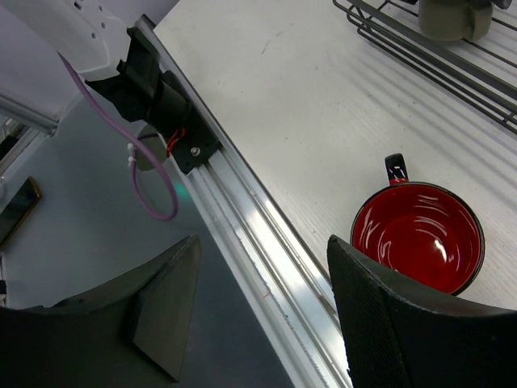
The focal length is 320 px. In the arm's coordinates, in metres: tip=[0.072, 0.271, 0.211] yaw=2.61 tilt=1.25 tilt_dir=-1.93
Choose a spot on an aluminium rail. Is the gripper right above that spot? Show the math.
Aluminium rail: pixel (266, 234)
Where the gripper would land: (356, 275)
Error right in the picture ~ -0.096 m
Error up in the picture ~ 0.051 m
Picture right, in the arm's axes = (cos(yaw), sin(yaw)) = (cos(2.61), sin(2.61)) = (-0.862, 0.507)
Picture up, in the arm's axes = (-sin(yaw), cos(yaw)) = (-0.507, -0.862)
Move = error right * picture right + error up * picture up = -0.096 * (-0.862, 0.507) + 0.051 * (-0.507, -0.862) = (0.057, -0.093) m
Target = tip + move = (0.072, 0.271) + (0.057, -0.093) = (0.129, 0.178) m
Length of the move = sqrt(0.057**2 + (-0.093)**2) = 0.109 m
Lined up (within 0.02 m)? 0.109 >= 0.02, so no
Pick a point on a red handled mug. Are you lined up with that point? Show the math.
Red handled mug: pixel (418, 236)
Where the gripper would land: (356, 275)
Error right in the picture ~ 0.062 m
Error up in the picture ~ 0.029 m
Picture right, in the arm's axes = (cos(yaw), sin(yaw)) = (cos(2.61), sin(2.61)) = (-0.862, 0.507)
Picture up, in the arm's axes = (-sin(yaw), cos(yaw)) = (-0.507, -0.862)
Move = error right * picture right + error up * picture up = 0.062 * (-0.862, 0.507) + 0.029 * (-0.507, -0.862) = (-0.068, 0.006) m
Target = tip + move = (0.072, 0.271) + (-0.068, 0.006) = (0.004, 0.277) m
Length of the move = sqrt((-0.068)**2 + 0.006**2) = 0.068 m
Lined up (within 0.02 m)? 0.068 >= 0.02, so no
